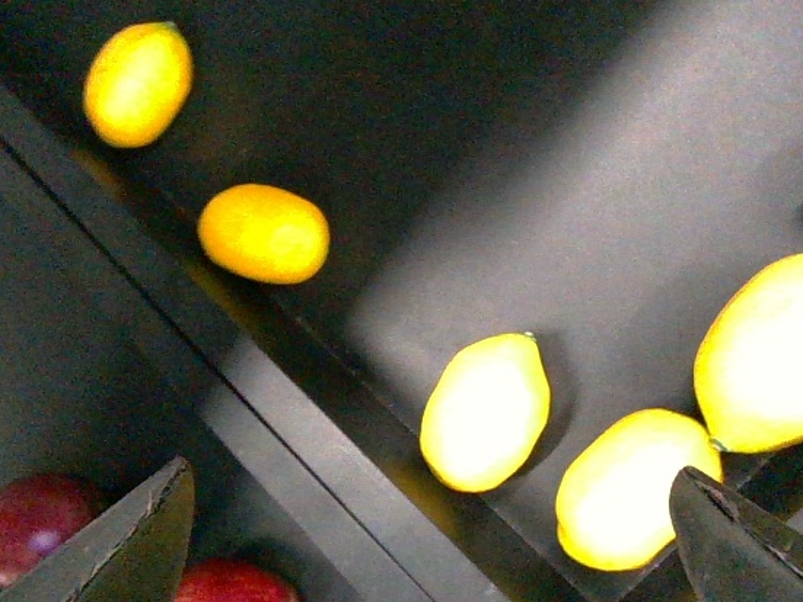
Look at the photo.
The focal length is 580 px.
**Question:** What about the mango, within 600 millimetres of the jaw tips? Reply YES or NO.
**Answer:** YES

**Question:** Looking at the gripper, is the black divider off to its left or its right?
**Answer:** left

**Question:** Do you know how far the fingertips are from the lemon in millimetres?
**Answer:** 170

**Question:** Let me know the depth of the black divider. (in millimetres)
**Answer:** 281

